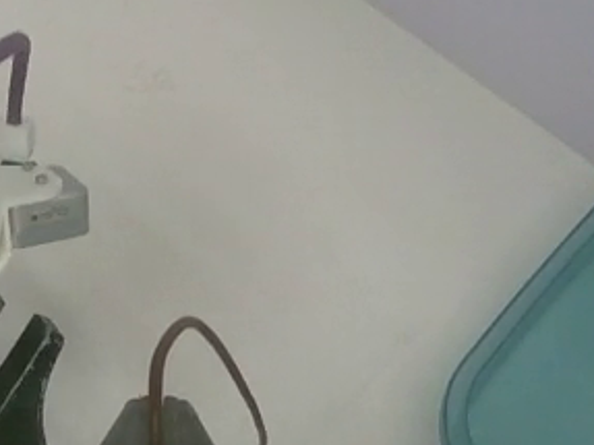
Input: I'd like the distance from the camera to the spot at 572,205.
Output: 76.8 centimetres
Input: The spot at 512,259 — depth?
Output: 72.4 centimetres
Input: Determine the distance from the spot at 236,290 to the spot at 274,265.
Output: 4.0 centimetres
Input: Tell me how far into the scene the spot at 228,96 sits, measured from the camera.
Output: 76.8 centimetres
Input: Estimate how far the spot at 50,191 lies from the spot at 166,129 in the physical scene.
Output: 35.9 centimetres
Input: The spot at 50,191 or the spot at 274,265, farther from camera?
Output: The spot at 274,265
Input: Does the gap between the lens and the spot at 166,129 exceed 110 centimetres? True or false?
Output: False
